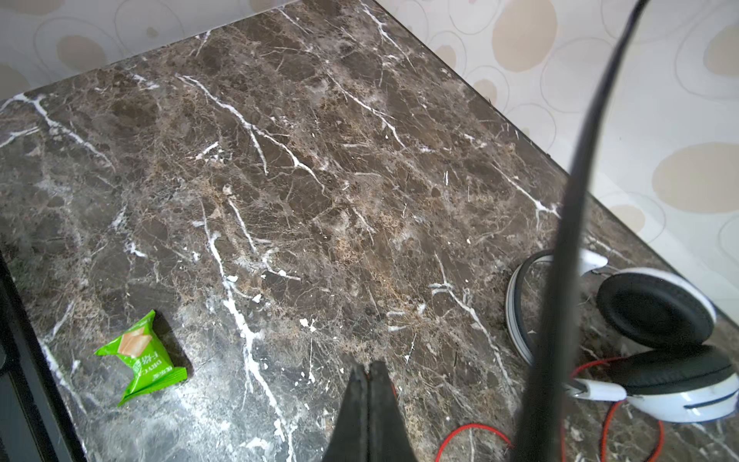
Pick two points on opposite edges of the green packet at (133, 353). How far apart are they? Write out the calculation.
True size ≈ 6.2 cm
Opposite edges: (123, 333), (153, 391)
Size in pixels = sqrt((153 - 123)^2 + (391 - 333)^2) = 65 px
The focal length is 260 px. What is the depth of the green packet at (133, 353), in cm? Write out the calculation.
Depth = focal length * true size / size in pixels = 260 * 6.2 / 65 = 24.8 cm
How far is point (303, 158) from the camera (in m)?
0.397
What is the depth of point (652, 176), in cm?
40.8
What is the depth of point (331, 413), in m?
0.279
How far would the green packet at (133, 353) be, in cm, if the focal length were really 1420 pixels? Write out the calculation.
Depth = focal length * true size / size in pixels = 1420 * 6.2 / 65 = 135.4 cm
